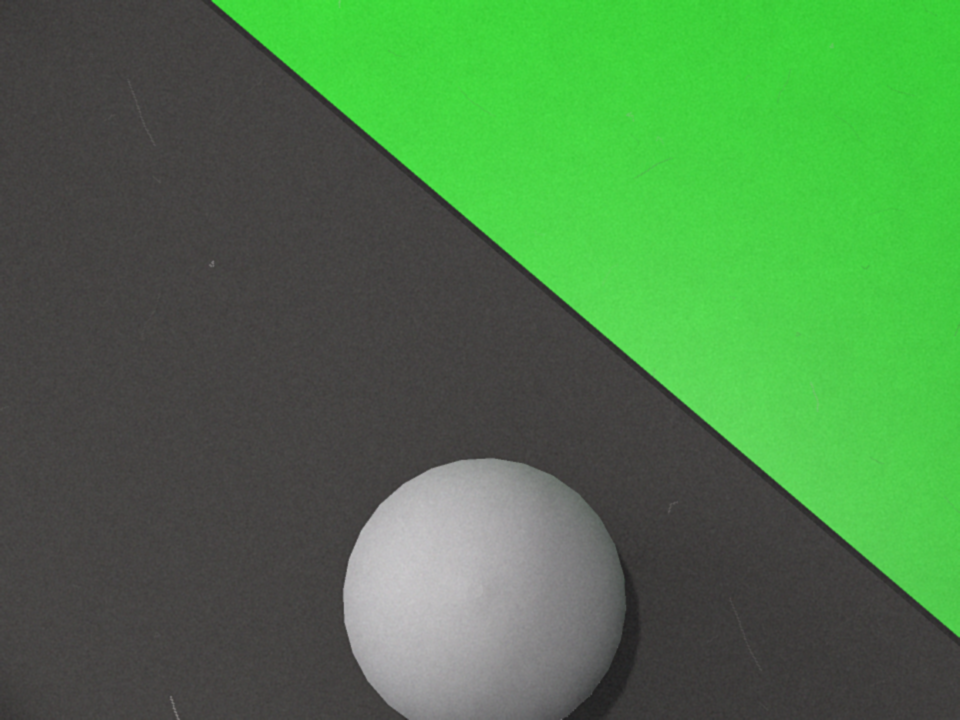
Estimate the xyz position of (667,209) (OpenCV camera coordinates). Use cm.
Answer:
(11.4, -9.1, 168.3)

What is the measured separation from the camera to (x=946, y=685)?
696 mm

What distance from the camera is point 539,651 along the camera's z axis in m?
0.642

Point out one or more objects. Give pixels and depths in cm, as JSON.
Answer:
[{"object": "ball", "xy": [484, 595], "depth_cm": 63.9}]

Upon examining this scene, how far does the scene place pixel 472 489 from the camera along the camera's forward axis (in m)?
0.653

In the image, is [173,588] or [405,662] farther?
[173,588]

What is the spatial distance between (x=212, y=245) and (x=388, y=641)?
13.2cm

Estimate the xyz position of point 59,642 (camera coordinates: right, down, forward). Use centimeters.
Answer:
(-10.8, 7.2, 71.3)

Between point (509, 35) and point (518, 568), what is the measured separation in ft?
3.588

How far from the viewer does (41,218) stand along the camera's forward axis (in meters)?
0.730

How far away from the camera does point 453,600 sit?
25.18 inches

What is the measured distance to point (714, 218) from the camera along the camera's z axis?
1681mm

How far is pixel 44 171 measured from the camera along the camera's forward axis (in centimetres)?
73.2

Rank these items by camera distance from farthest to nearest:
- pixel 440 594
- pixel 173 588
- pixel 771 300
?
1. pixel 771 300
2. pixel 173 588
3. pixel 440 594

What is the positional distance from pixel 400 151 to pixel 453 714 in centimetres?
107.1

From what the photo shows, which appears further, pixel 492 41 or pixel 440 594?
pixel 492 41

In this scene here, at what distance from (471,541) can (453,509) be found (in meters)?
0.010

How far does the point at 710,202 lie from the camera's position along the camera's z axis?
66.23 inches
